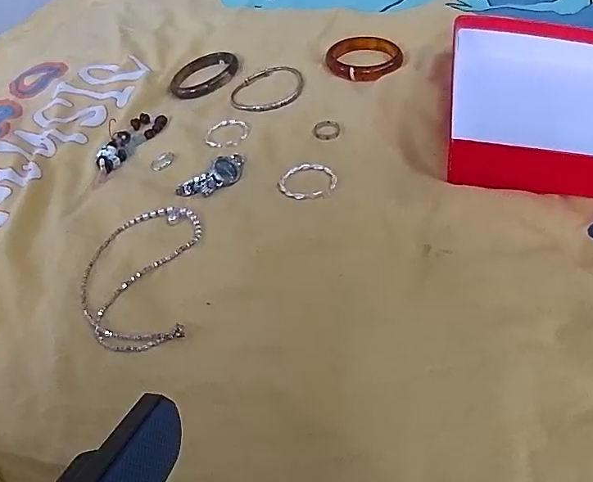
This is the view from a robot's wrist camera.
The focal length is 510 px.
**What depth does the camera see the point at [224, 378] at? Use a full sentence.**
The photo places the point at [224, 378] at a depth of 250 millimetres.

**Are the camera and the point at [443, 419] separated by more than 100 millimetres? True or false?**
true

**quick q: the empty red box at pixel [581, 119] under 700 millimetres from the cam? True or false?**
true

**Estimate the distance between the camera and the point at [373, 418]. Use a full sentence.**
The camera is separated from the point at [373, 418] by 223 millimetres.

